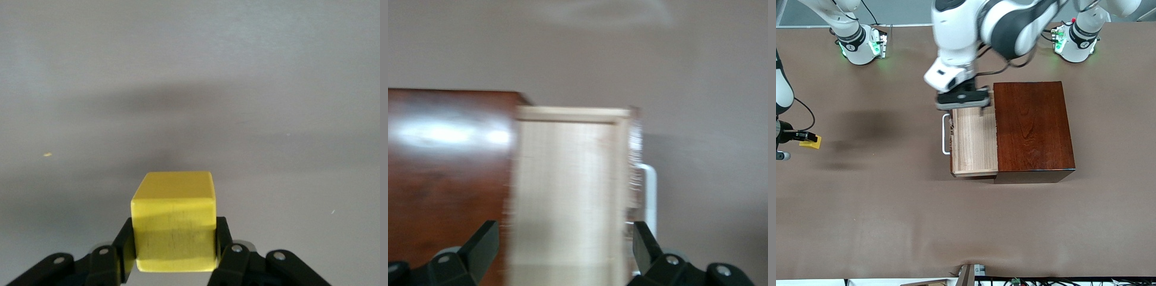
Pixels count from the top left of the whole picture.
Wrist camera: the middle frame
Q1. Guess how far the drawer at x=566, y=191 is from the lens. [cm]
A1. 37.3

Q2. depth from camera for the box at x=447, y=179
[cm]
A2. 30.1

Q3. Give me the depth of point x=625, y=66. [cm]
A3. 51.0

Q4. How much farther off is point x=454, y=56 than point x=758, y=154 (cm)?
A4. 7.1

